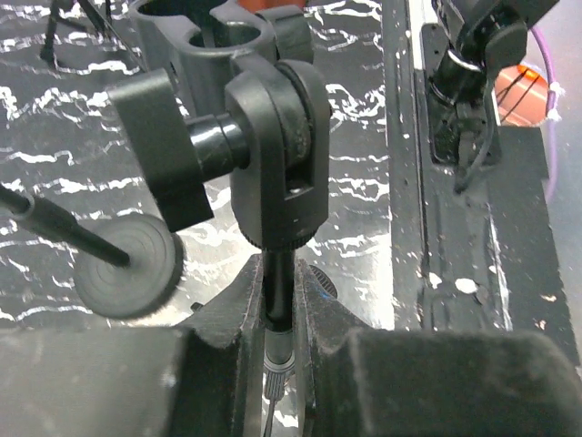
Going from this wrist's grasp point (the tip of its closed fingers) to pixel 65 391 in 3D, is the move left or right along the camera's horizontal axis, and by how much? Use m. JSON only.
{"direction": "left", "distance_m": 0.017}

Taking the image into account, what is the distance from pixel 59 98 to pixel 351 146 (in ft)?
1.241

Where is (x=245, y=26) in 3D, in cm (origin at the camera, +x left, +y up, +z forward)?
(0.8, 4.0, 7.3)

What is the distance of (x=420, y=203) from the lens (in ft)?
1.221

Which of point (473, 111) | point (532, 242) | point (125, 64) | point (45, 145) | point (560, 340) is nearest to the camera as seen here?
point (560, 340)

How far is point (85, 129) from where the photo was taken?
1.422 ft

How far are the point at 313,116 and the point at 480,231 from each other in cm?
34.7

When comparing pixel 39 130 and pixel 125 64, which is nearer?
pixel 39 130

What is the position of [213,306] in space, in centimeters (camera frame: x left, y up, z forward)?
(1.8, -2.2, 9.1)

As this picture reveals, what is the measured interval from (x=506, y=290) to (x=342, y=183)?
18.6 centimetres

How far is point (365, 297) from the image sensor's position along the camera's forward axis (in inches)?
13.17

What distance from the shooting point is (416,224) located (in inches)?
14.33

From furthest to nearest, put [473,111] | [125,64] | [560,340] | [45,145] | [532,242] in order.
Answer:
[125,64] > [45,145] > [473,111] > [532,242] > [560,340]

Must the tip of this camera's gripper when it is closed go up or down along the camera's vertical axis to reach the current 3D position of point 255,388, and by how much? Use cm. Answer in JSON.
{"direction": "down", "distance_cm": 2.5}

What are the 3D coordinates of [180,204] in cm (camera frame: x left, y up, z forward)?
(1.8, 0.3, 6.2)

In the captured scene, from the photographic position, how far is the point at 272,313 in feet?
0.372

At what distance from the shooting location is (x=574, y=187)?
14.08 inches

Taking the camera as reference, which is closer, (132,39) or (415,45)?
(415,45)

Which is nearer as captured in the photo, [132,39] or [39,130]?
[39,130]

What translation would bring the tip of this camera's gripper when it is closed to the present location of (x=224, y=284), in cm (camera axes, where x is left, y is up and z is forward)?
(5.7, -4.4, 20.0)

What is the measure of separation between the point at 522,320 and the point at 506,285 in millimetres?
33

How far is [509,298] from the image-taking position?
32.3cm

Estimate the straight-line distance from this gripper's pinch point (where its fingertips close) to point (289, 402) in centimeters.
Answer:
21.0

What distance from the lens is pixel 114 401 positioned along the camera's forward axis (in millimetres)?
30

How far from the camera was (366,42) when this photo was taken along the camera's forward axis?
1.473 ft

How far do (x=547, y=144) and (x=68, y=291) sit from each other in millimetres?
527

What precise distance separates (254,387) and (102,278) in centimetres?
30.9
